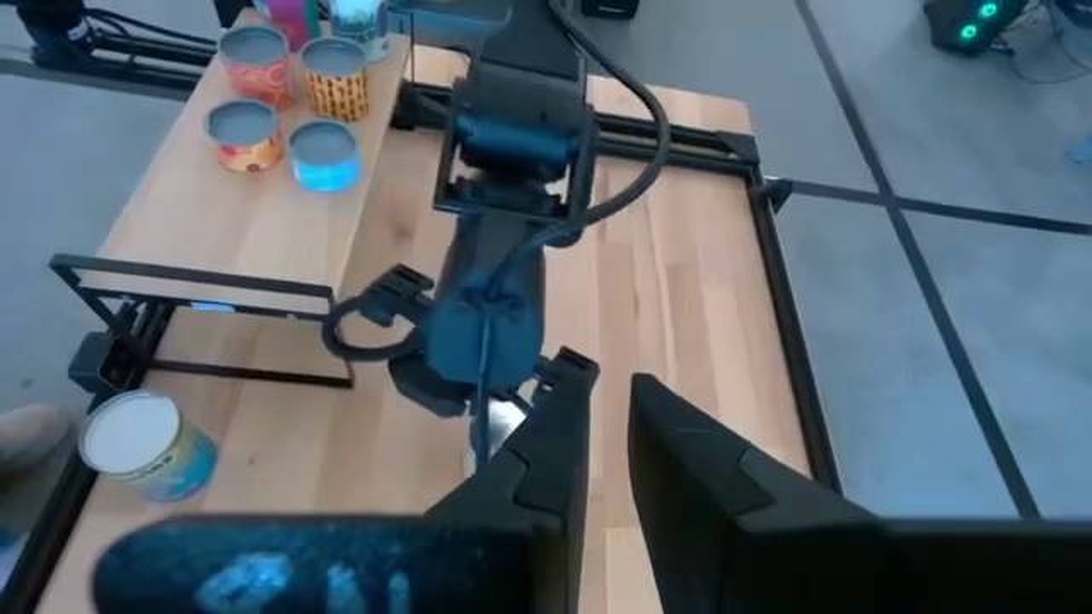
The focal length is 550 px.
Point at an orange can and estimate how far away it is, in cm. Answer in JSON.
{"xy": [335, 58], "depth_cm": 54.4}
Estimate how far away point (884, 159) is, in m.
2.418
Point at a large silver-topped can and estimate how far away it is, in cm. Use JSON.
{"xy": [354, 28], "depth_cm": 59.4}
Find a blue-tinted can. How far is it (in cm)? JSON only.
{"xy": [325, 154], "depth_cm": 52.7}
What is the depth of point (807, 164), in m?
2.300
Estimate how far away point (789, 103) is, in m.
2.518
